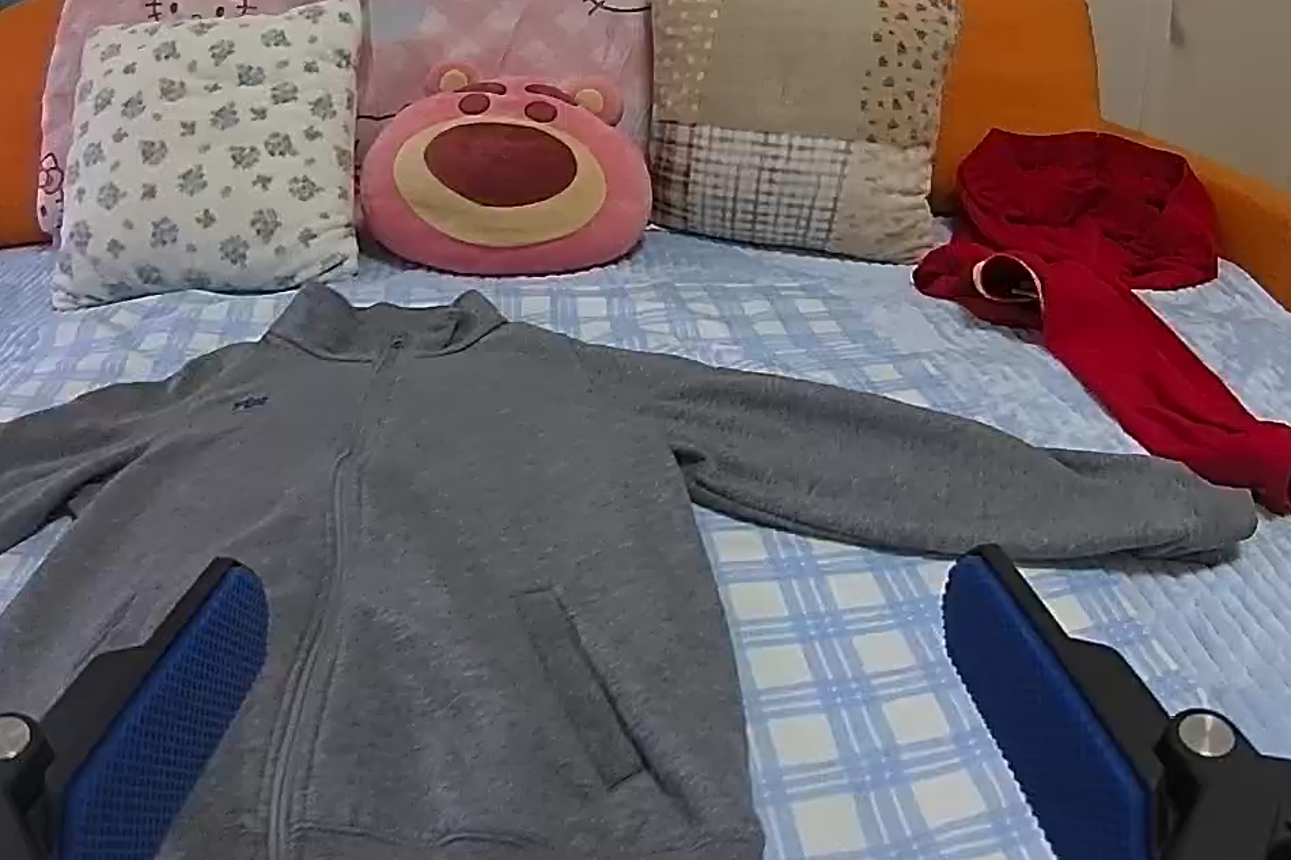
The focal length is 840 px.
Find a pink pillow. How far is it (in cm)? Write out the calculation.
Pixel: (492, 177)
Opposite edges: (366, 161), (651, 188)
Apparent size = √((651 - 366)² + (188 - 161)²) = 286 px
Actual size ≈ 34.8 cm
Depth = focal length × actual size / apparent size = 840 × 34.8 / 286 = 102.2 cm
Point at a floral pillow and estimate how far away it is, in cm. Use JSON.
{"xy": [214, 135], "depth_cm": 90.0}
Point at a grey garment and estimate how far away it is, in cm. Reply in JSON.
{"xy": [477, 796], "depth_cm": 29.9}
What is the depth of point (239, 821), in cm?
28.2
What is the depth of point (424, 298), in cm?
88.6
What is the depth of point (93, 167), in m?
0.864
